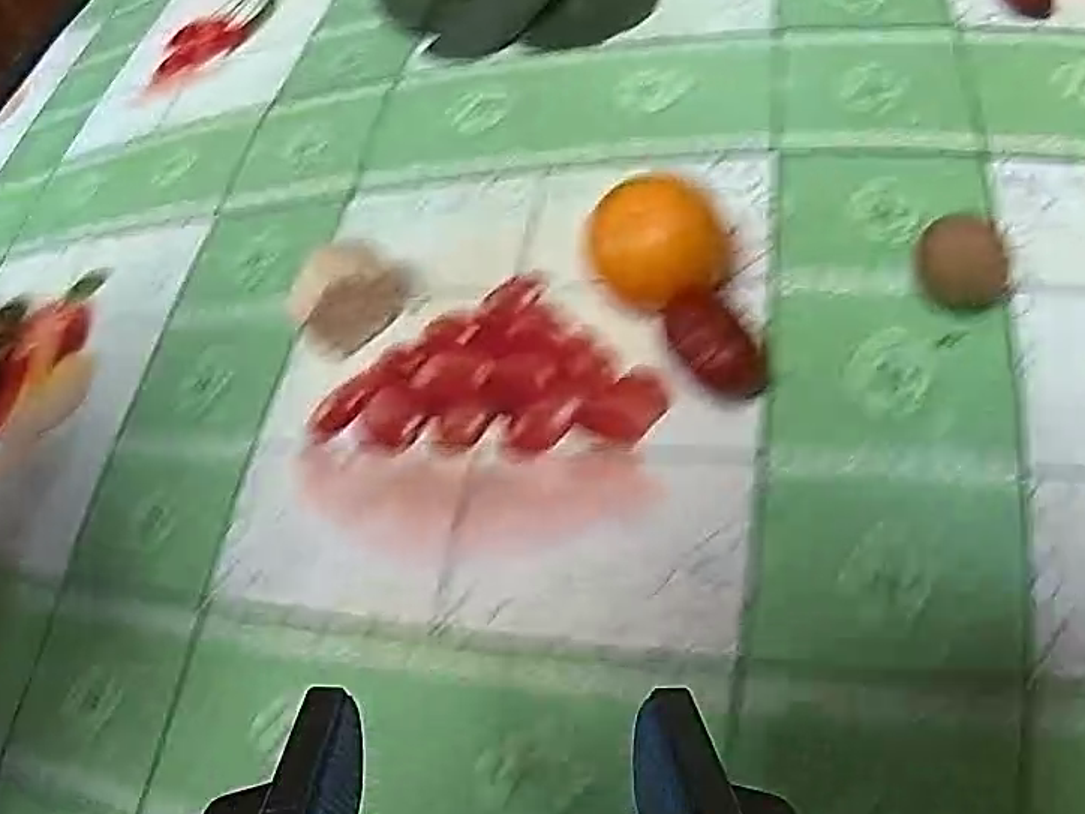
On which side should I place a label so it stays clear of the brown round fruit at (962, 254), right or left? left
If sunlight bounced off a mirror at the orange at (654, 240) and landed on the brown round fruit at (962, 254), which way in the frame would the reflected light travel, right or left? right
